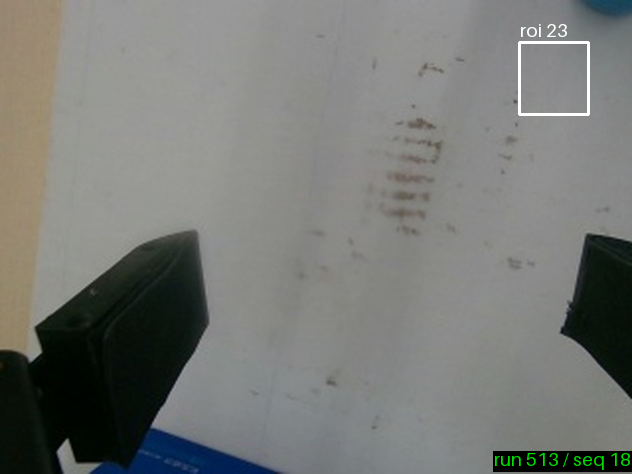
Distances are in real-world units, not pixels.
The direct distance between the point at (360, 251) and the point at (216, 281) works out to 10.6 centimeters.
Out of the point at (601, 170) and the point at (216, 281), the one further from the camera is the point at (216, 281).
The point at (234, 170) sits 29.6 centimeters from the camera.
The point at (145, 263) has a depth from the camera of 8.4 centimeters.
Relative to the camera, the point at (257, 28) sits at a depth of 28.2 centimeters.
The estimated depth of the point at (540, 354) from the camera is 25.8 centimeters.
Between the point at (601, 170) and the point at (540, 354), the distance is 11.7 centimeters.
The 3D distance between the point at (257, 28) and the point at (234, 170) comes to 9.4 centimeters.
